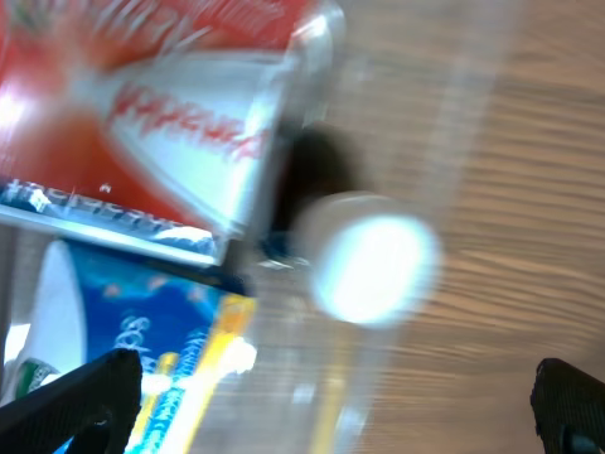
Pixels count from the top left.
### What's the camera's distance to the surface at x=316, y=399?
25.7 centimeters

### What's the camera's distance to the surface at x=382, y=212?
10.1 centimeters

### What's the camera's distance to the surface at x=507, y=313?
28.0 centimeters

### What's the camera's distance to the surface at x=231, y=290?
18.5 centimeters

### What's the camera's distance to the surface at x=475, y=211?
24.6 centimeters

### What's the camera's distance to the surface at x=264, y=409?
24.9 centimeters

